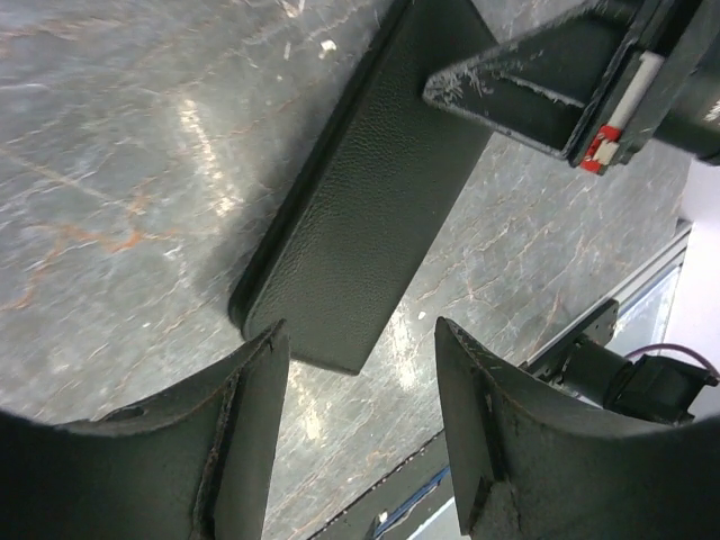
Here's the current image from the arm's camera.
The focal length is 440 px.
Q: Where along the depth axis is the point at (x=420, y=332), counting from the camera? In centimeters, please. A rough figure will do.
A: 35 cm.
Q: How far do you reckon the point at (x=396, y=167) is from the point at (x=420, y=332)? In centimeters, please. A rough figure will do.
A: 15 cm.
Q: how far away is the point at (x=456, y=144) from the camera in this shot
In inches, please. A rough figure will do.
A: 11 in.
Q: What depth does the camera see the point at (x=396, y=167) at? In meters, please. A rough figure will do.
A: 0.25 m.
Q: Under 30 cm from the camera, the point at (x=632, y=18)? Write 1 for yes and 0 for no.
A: 1
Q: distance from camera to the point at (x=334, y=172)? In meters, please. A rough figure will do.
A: 0.23 m.
